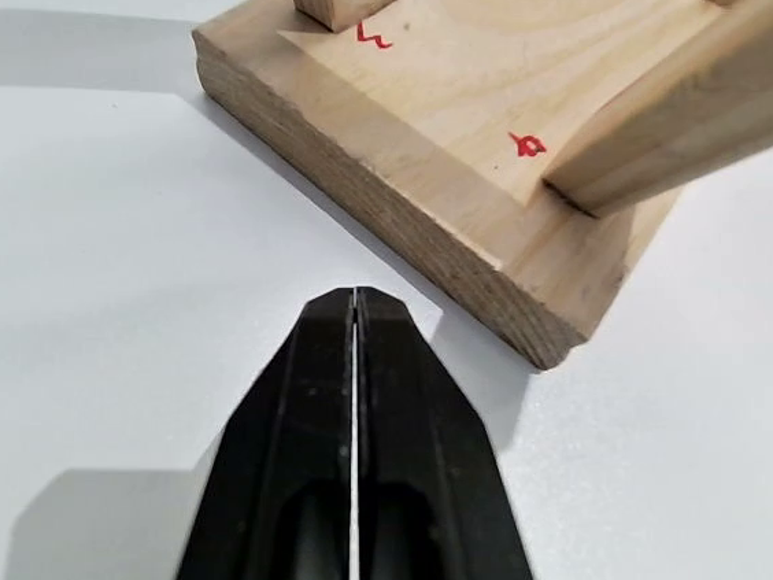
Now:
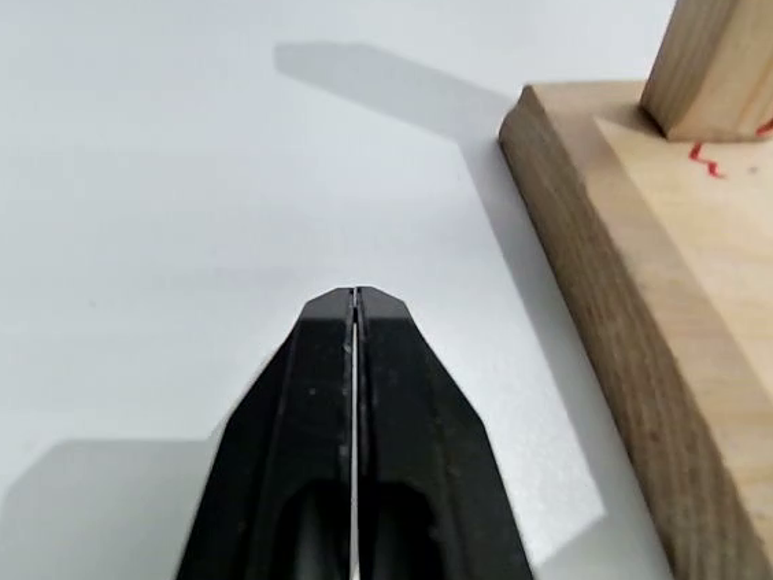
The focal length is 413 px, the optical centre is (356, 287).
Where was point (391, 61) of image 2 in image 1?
out of view
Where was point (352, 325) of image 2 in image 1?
on the gripper
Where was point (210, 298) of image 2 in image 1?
out of view
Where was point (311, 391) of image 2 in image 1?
on the gripper
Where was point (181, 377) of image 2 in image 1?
out of view
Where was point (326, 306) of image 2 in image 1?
on the gripper
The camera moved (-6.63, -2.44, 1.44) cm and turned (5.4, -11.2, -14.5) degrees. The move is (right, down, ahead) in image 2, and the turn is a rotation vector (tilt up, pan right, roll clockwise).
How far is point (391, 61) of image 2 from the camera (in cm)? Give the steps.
In image 1: out of view, so can't triangulate
Estimated depth ≈ 19.0 cm
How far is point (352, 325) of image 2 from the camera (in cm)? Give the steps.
In image 1: it moves with the camera, so can't triangulate
Estimated depth ≈ 7.9 cm
